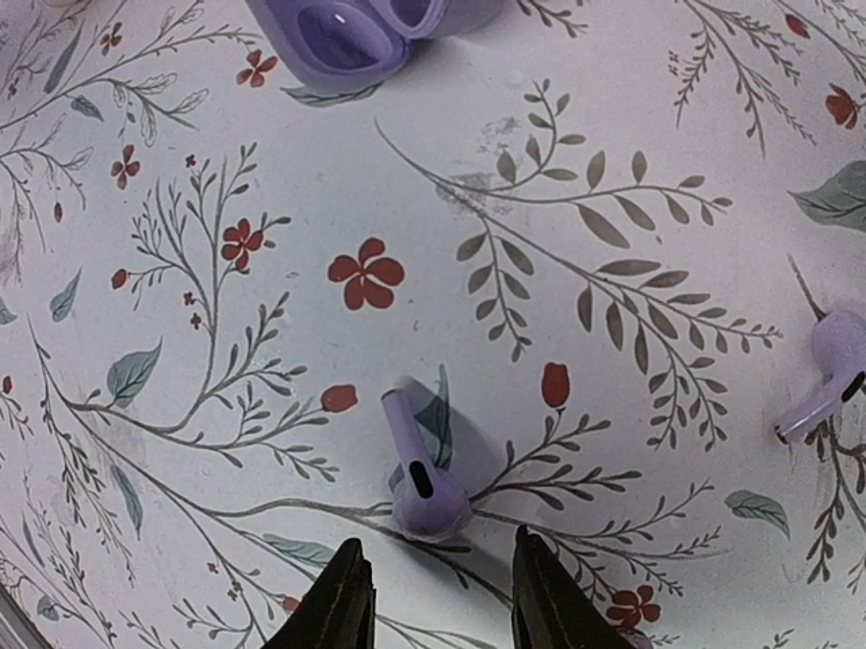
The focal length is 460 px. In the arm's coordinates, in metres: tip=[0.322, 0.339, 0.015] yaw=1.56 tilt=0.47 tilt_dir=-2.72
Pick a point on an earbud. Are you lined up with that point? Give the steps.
Earbud: pixel (430, 500)
Going straight down, the gripper lands at: (448, 540)
Offset right in the picture ≈ -0.002 m
Offset up in the picture ≈ 0.014 m
Picture right, in the arm's axes = (cos(yaw), sin(yaw)) = (cos(1.56), sin(1.56)) = (0.011, 1.000)
Picture up, in the arm's axes = (-sin(yaw), cos(yaw)) = (-1.000, 0.011)
Move = offset right · picture right + offset up · picture up = -0.002 · (0.011, 1.000) + 0.014 · (-1.000, 0.011) = (-0.014, -0.002) m
New position = tip + move = (0.322, 0.339) + (-0.014, -0.002) = (0.308, 0.337) m
Distance to move = √((-0.014)² + (-0.002)²) = 0.014 m
Lined up (within 0.02 m)? 0.014 < 0.02, so yes
